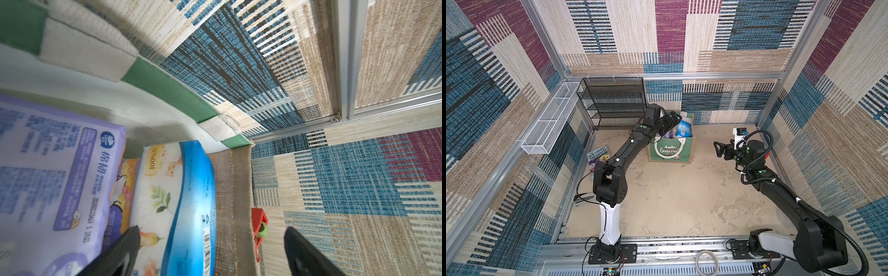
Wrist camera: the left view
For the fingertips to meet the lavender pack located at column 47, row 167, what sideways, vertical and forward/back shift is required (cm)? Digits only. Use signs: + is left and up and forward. [+12.4, +1.5, +3.0]
